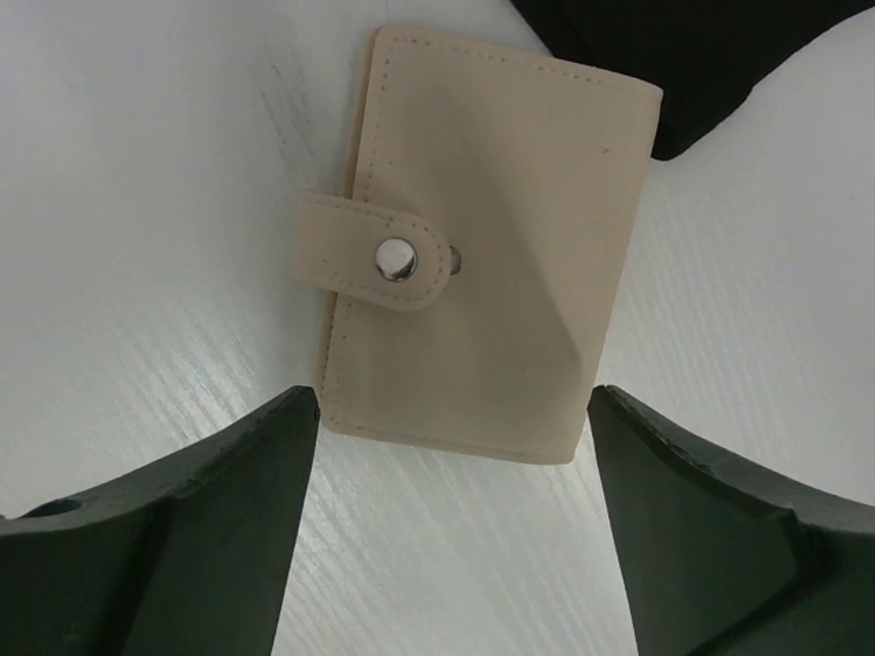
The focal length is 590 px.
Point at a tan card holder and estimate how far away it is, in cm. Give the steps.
Pixel: (506, 133)
Opposite edges: (410, 443), (507, 49)
Span in the image = √((507 - 410)² + (443 - 49)²) = 406 px
Actual span ≈ 10.4 cm
Depth = focal length · actual span / span in the image = 590 · 10.4 / 406 = 15.1 cm
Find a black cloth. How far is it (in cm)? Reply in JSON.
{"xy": [700, 47], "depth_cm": 15.4}
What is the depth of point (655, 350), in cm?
18.3
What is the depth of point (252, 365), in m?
0.165
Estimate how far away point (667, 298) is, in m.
0.180
